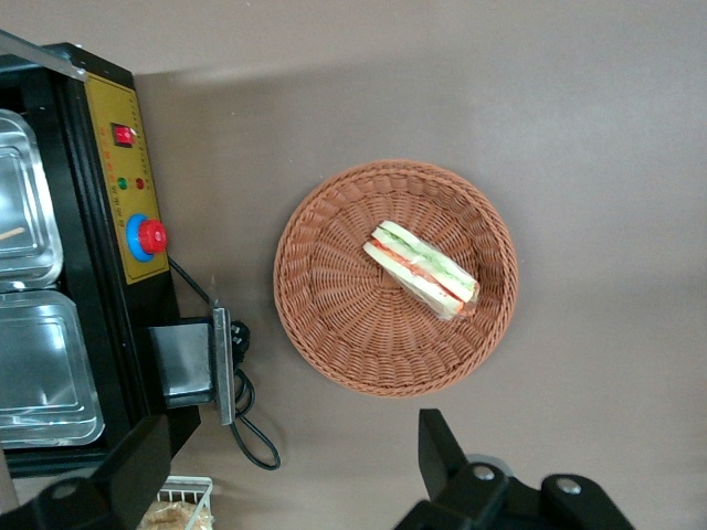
The range from the camera to the round orange-brown wicker basket at (333,321) is 574 millimeters.
Measured point to point, the round orange-brown wicker basket at (333,321) and the triangular layered sandwich at (422,268) are 162 millimeters apart.
The camera is separated from the triangular layered sandwich at (422,268) by 471 millimeters.
The distance from the camera to the surface at (477,124) is 529 millimeters.
Between the surface at (78,147) and the surface at (440,75), the one lying at greater depth is the surface at (440,75).
In this image, the depth of the surface at (387,215) is roughly 543 millimeters.
Looking through the camera, the surface at (200,145) is about 560 millimeters away.
The surface at (440,75) lies at a distance from the surface at (387,215) of about 182 millimeters.
